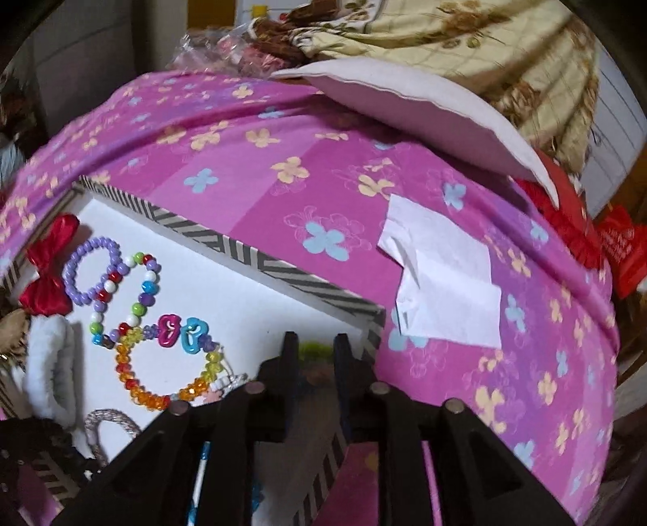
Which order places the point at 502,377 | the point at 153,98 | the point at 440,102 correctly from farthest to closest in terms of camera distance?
the point at 153,98 > the point at 440,102 > the point at 502,377

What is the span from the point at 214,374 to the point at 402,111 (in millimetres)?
341

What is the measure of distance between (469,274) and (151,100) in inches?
25.75

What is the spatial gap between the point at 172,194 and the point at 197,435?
22.8 centimetres

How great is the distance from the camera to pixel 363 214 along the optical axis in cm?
22.6

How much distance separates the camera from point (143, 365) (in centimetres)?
12.9

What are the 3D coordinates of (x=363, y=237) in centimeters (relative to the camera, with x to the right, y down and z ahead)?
(4.5, -3.5, 21.2)

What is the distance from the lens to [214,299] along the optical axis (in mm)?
161

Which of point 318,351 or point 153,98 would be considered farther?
point 153,98

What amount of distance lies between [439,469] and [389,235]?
0.583ft

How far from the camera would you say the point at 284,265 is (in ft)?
0.472

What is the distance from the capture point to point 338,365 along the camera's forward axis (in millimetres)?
96

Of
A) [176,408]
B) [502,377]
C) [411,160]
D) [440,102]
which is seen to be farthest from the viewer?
[411,160]

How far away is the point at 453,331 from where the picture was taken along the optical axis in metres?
0.171

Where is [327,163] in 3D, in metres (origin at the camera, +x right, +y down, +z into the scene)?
(0.017, -0.129, 0.261)

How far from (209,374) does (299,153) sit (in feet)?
0.809

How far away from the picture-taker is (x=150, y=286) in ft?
0.492

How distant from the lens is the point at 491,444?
4.5 centimetres

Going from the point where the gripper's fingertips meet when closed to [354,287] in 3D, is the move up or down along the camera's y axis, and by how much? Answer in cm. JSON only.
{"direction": "up", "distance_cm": 2.9}

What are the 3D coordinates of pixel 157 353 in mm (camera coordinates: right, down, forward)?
(-102, 50, 135)

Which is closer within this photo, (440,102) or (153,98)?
(440,102)

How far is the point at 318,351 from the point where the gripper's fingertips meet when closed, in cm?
2.7

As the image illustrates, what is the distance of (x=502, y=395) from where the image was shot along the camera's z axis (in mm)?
148

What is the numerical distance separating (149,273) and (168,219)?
43 millimetres

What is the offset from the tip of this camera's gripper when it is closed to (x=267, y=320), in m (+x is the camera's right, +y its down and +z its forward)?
(-0.031, -0.008, 0.030)

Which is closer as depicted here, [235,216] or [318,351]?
[318,351]

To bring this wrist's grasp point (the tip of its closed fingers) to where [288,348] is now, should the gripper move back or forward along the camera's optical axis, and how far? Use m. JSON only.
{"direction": "back", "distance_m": 0.023}
